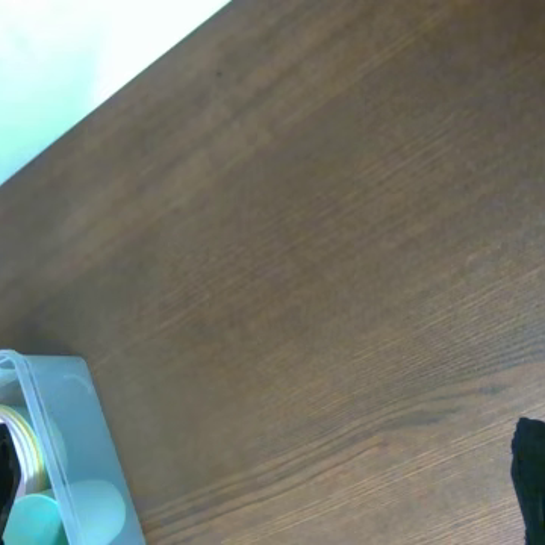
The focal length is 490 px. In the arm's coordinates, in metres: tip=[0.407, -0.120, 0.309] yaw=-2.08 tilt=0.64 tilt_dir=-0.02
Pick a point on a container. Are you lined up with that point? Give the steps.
Container: pixel (40, 383)
Going straight down, the gripper lands at: (386, 362)
Gap right in the image ≈ -0.269 m
Gap up in the image ≈ -0.021 m
Image right, in the arm's axes = (cos(yaw), sin(yaw)) = (cos(-2.08), sin(-2.08)) = (-0.487, -0.873)
Image up, in the arm's axes = (-sin(yaw), cos(yaw)) = (0.873, -0.487)
Move = gap right × image right + gap up × image up = -0.269 × (-0.487, -0.873) + (-0.021) × (0.873, -0.487) = (0.113, 0.245) m
Goal = tip + move = (0.407, -0.120) + (0.113, 0.245) = (0.520, 0.125) m
Distance to move = √(0.113² + 0.245²) = 0.270 m
Lined up (within 0.02 m)? 0.270 ≥ 0.02, so no
